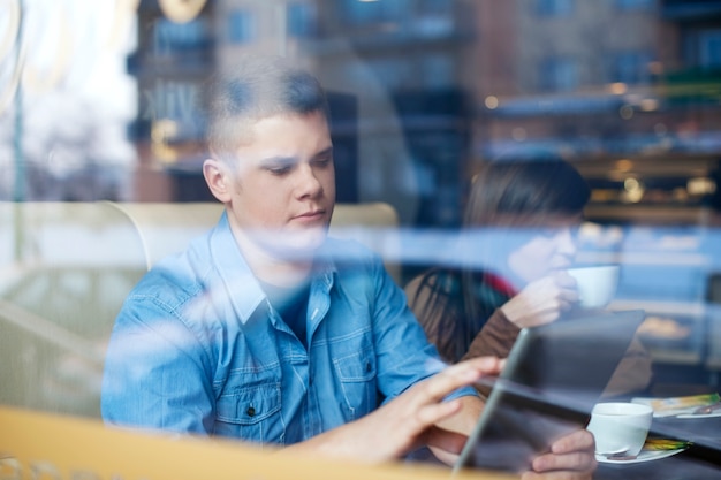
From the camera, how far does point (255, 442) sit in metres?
1.04

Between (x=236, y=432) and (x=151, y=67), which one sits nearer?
(x=236, y=432)

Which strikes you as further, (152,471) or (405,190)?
(405,190)

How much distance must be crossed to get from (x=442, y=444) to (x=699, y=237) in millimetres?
4738

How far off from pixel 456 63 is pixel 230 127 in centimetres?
703

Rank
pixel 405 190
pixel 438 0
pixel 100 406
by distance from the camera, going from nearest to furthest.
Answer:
pixel 100 406 < pixel 405 190 < pixel 438 0

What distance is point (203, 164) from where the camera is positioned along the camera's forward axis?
54.3 inches

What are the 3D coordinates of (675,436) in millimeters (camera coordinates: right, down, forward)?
(468, 293, 1352)

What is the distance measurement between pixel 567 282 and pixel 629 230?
421 cm

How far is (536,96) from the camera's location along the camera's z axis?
8.30 m

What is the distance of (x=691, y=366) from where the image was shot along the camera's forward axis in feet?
13.9

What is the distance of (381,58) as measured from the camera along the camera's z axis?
170 inches

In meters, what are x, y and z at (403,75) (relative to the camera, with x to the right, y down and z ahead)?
(0.26, -0.98, 5.40)

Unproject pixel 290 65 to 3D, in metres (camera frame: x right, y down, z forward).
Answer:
(-0.10, -0.26, 1.36)

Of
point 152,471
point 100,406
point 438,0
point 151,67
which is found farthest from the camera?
point 438,0

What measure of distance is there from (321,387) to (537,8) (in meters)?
6.32

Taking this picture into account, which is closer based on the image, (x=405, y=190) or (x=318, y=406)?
(x=318, y=406)

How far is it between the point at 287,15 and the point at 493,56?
6.38 m

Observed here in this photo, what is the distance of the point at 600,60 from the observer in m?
7.88

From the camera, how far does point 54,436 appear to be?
1064 millimetres

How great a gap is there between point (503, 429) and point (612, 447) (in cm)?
40

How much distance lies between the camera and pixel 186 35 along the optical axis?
1976mm

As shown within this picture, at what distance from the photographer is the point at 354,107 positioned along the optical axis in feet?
8.52
